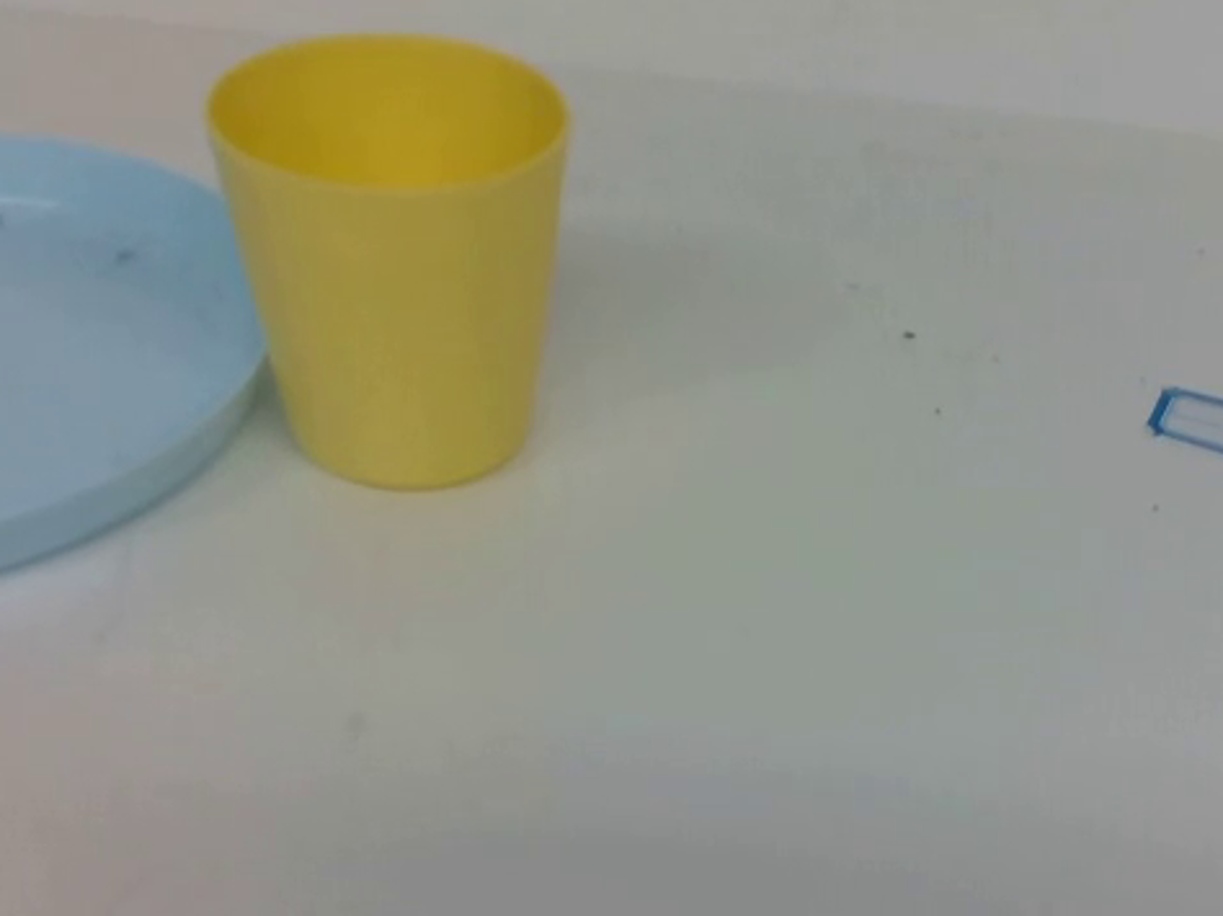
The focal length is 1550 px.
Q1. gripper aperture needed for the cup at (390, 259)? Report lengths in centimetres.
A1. Close to 7 cm.

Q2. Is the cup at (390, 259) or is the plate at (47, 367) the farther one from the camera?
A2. The plate is the more distant one.

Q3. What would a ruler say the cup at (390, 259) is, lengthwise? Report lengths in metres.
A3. I make the cup at (390, 259) about 0.11 m.

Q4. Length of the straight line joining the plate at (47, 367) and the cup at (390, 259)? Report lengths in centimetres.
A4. It's about 13 cm.

